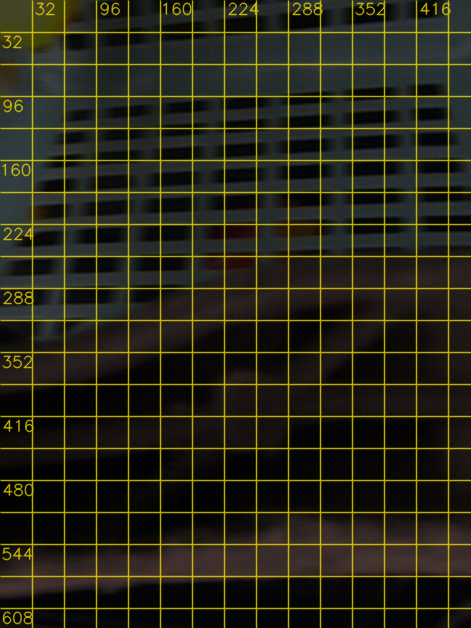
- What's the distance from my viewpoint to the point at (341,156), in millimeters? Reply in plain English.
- Estimated at 307 mm.
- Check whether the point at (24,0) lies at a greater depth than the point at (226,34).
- no
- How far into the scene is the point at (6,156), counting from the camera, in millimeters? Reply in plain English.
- Around 330 mm.
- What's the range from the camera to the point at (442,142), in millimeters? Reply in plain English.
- It's about 310 mm away.
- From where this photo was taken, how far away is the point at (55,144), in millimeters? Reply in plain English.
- 342 mm from the camera.
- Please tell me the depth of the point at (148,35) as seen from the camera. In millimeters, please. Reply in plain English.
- It's about 345 mm away.
